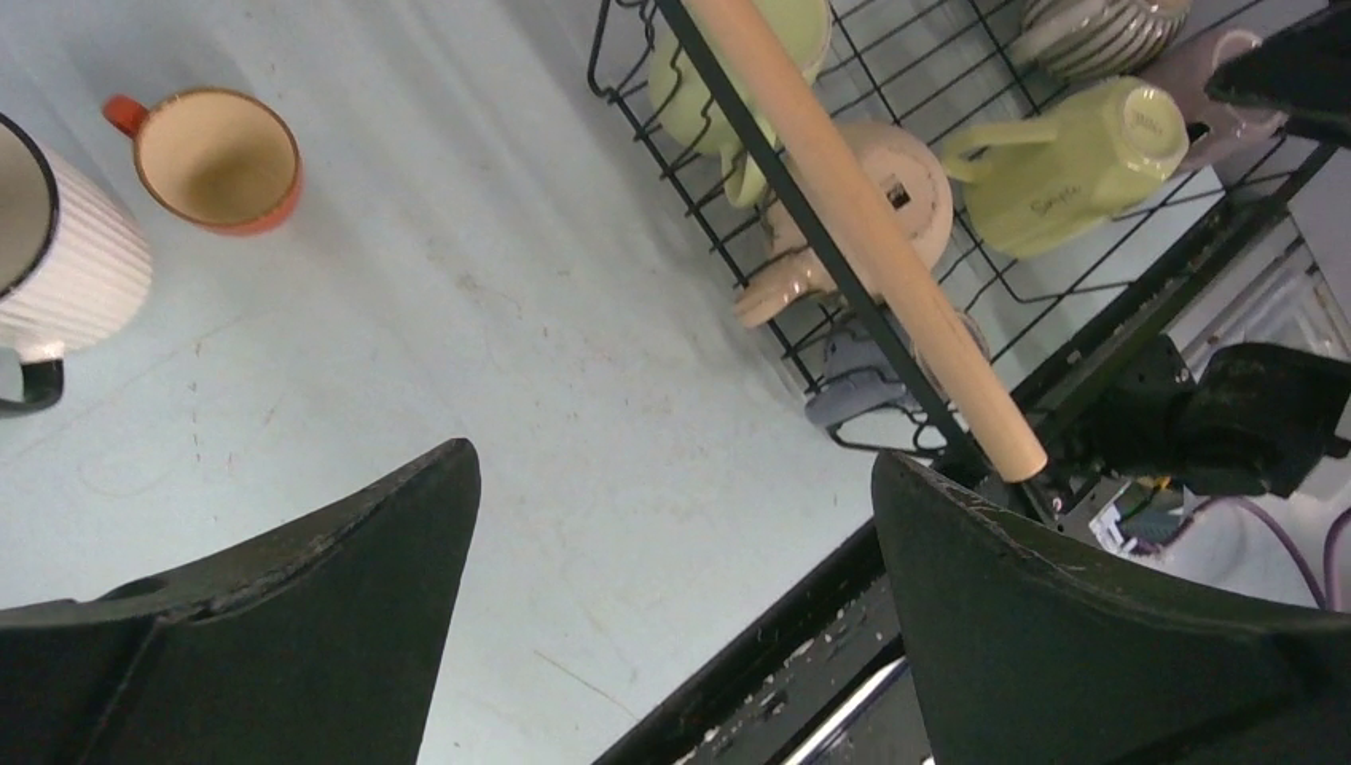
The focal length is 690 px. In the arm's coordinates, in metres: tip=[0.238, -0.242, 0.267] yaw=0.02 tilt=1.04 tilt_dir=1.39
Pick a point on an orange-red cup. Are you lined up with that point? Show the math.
Orange-red cup: at (212, 142)
Going straight down, the gripper lands at: (531, 468)
Gap right in the image ≈ -0.160 m
Gap up in the image ≈ 0.157 m
Image right, in the arm's axes = (cos(yaw), sin(yaw)) = (cos(0.02), sin(0.02)) = (1.000, 0.020)
Image up, in the arm's axes = (-sin(yaw), cos(yaw)) = (-0.020, 1.000)
Move = gap right * image right + gap up * image up = -0.160 * (1.000, 0.020) + 0.157 * (-0.020, 1.000) = (-0.163, 0.154) m
New position = tip + move = (0.238, -0.242) + (-0.163, 0.154) = (0.075, -0.088) m
Distance to move = sqrt((-0.163)^2 + 0.154^2) = 0.224 m
Lined up (within 0.02 m)? 0.224 >= 0.02, so no
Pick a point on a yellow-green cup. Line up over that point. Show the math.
Yellow-green cup: at (1076, 163)
Going straight down, the gripper lands at: (531, 468)
Gap right in the image ≈ 0.300 m
Gap up in the image ≈ 0.176 m
Image right, in the arm's axes = (cos(yaw), sin(yaw)) = (cos(0.02), sin(0.02)) = (1.000, 0.020)
Image up, in the arm's axes = (-sin(yaw), cos(yaw)) = (-0.020, 1.000)
Move = gap right * image right + gap up * image up = 0.300 * (1.000, 0.020) + 0.176 * (-0.020, 1.000) = (0.296, 0.182) m
New position = tip + move = (0.238, -0.242) + (0.296, 0.182) = (0.534, -0.060) m
Distance to move = sqrt(0.296^2 + 0.182^2) = 0.347 m
Lined up before moving (within 0.02 m)? 0.347 >= 0.02, so no
